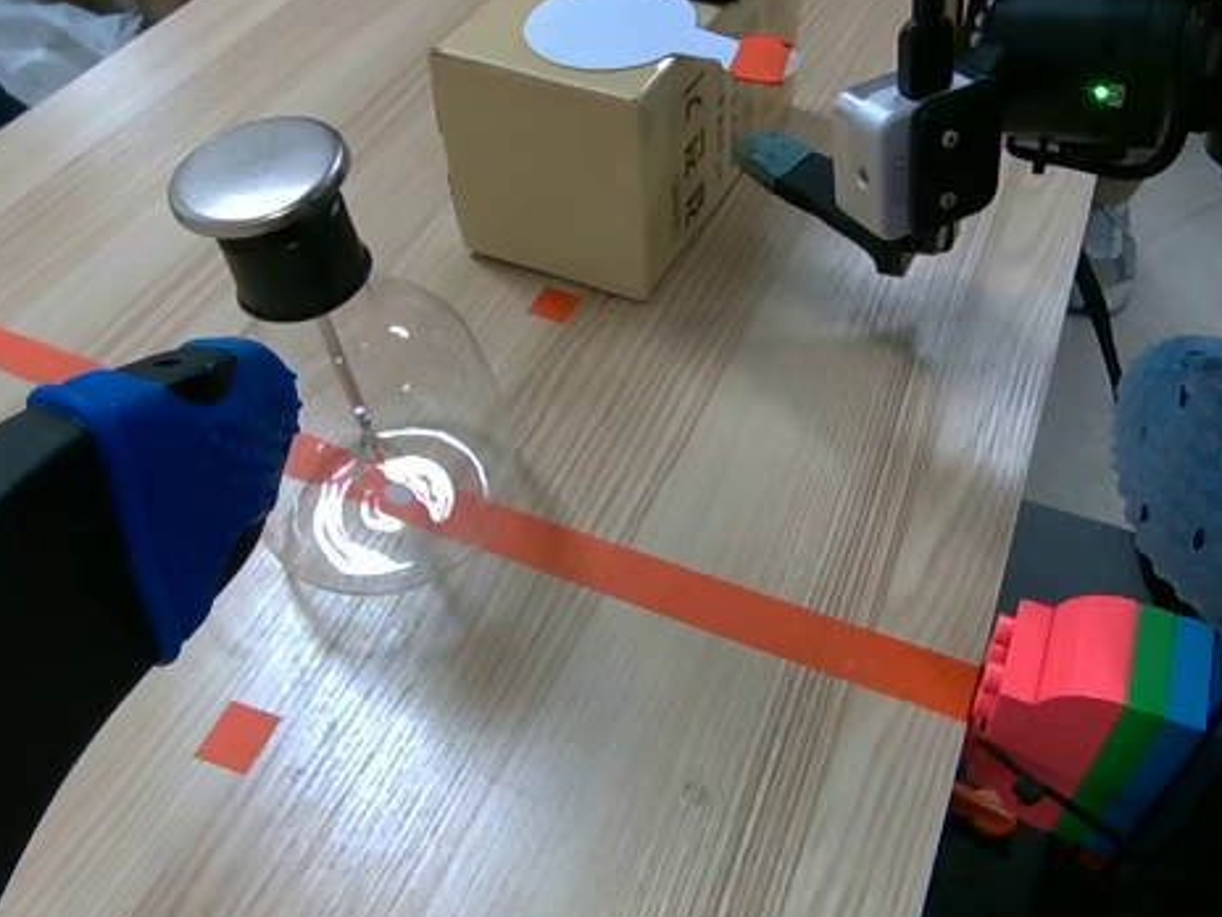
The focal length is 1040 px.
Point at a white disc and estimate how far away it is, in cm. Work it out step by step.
Pixel: (612, 25)
Edges: (525, 26), (696, 26)
Size in the image = 696 - 525 = 171 px
True size ≈ 7.0 cm
Distance = focal length · true size / size in the image = 1040 · 7.0 / 171 = 42.6 cm
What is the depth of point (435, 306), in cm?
33.9
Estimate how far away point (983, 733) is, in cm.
30.1
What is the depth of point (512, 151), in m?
0.431
